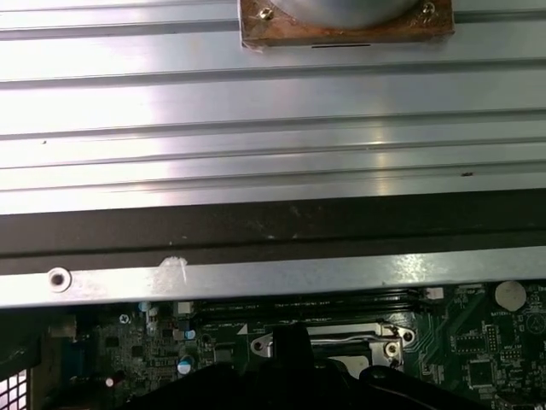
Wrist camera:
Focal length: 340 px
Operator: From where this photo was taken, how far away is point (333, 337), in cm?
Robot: 20.7 cm
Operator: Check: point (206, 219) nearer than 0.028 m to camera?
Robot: No
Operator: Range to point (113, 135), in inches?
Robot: 9.7 in
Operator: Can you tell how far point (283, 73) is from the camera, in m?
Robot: 0.252 m
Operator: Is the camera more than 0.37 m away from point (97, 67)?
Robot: No
